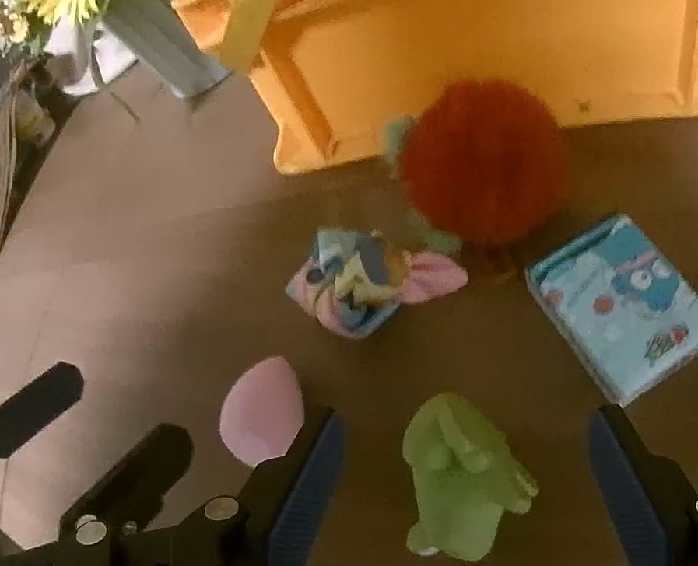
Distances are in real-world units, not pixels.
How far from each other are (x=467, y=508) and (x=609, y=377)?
7.0cm

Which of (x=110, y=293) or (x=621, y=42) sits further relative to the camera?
(x=110, y=293)

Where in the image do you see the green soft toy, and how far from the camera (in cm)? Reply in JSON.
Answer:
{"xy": [461, 477], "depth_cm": 14.3}

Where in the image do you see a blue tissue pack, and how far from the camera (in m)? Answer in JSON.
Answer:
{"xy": [622, 302], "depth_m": 0.161}

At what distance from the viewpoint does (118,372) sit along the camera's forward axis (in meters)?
0.29

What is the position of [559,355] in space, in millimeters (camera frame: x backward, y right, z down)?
(-188, 89, 31)

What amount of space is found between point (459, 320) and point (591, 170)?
109 mm

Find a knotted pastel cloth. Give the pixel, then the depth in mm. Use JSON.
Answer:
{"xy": [364, 286], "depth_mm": 208}

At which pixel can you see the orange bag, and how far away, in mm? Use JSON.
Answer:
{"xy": [497, 8], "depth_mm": 188}

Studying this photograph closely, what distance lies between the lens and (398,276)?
213mm

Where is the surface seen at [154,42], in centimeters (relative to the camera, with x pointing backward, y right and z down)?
(-37.6, -19.1, -21.4)

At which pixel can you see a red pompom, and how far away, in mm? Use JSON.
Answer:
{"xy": [485, 159], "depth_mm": 183}

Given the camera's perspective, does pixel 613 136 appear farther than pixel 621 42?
Yes

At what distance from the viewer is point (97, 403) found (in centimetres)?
29.2

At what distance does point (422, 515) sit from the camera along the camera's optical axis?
0.497 ft

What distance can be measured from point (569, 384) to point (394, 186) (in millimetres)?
148

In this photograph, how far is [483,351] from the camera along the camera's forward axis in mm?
204

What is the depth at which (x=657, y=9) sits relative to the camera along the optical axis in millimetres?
167

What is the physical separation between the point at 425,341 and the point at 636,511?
5.87 inches

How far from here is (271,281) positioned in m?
0.27

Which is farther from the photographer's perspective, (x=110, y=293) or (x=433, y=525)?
(x=110, y=293)

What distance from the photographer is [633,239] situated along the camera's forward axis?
0.563ft
